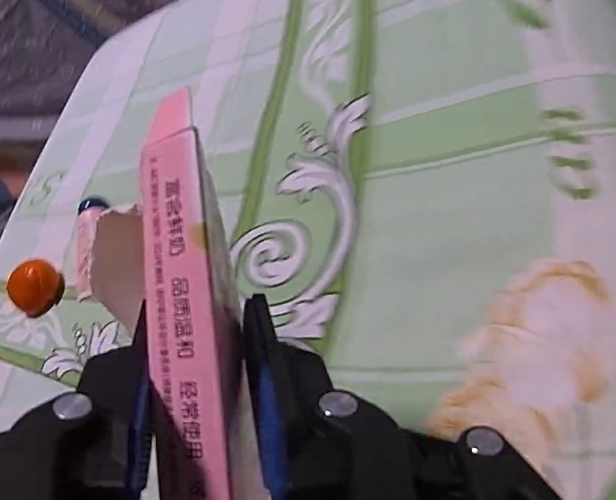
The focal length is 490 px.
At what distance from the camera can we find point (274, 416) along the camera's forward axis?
3.22 inches

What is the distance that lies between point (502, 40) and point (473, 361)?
224mm

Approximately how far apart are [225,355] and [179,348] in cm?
1.1

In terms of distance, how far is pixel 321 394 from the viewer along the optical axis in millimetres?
88

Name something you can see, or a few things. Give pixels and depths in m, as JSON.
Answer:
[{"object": "torn pink carton", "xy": [194, 330], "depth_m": 0.091}]

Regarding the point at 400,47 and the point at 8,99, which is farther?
the point at 8,99

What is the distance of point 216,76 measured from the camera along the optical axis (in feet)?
1.553

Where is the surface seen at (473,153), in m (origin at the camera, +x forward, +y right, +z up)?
(0.291, 0.106, 0.058)

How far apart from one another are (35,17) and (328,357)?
1.524 meters

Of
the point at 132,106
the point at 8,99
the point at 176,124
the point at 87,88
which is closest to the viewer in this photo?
the point at 176,124

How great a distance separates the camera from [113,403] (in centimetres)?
8.2

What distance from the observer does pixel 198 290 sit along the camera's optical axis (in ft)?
0.304

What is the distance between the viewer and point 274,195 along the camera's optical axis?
1.187ft

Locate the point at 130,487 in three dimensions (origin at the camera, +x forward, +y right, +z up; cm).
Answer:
(6.8, -2.6, -3.9)

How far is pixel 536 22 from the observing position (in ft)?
0.986

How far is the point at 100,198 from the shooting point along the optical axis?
472 millimetres

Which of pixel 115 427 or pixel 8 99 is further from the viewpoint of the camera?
pixel 8 99

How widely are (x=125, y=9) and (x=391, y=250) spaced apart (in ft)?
4.643
